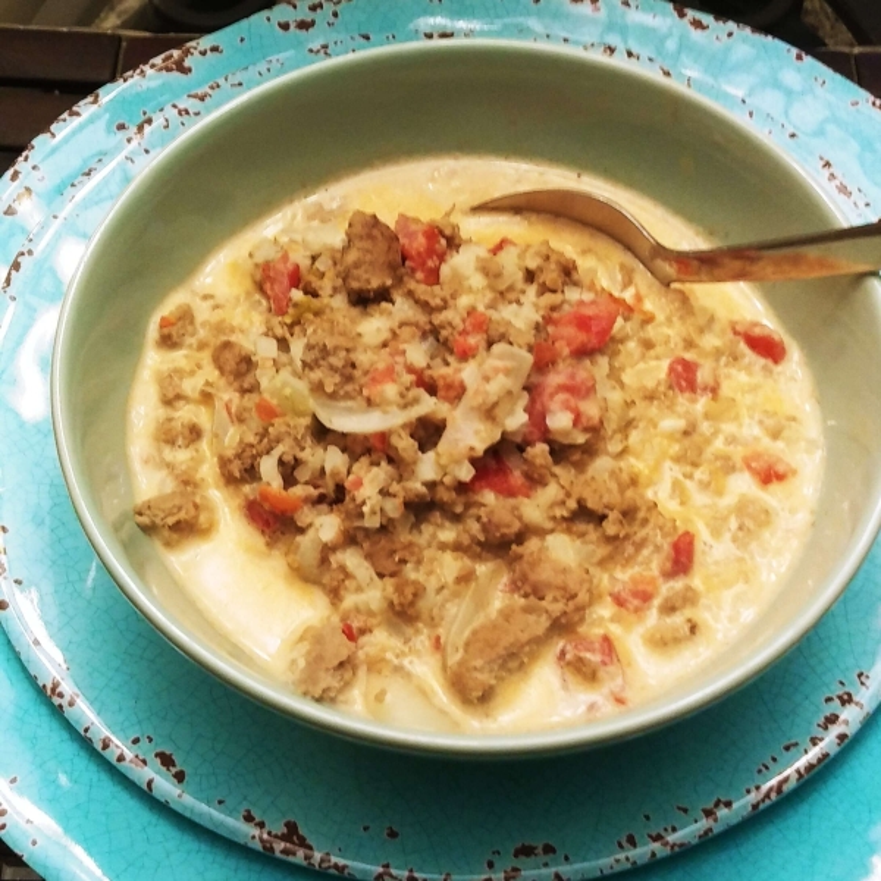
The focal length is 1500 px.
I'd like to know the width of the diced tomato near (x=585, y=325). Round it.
1 centimetre.
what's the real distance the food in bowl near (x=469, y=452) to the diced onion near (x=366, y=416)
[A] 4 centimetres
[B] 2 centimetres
B
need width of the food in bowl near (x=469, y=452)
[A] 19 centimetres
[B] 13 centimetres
B
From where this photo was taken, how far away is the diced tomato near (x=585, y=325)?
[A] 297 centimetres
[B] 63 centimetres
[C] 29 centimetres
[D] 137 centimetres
C
